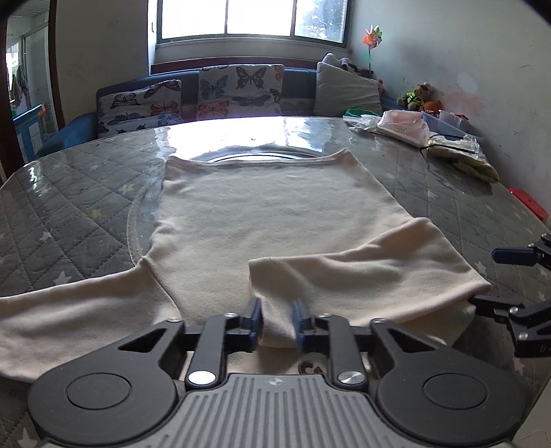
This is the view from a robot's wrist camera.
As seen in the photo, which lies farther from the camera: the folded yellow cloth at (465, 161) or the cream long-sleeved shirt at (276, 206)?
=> the folded yellow cloth
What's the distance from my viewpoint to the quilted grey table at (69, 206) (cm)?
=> around 26.5 centimeters
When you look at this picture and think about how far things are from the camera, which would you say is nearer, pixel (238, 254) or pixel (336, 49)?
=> pixel (238, 254)
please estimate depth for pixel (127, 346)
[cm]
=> around 7.2 centimeters
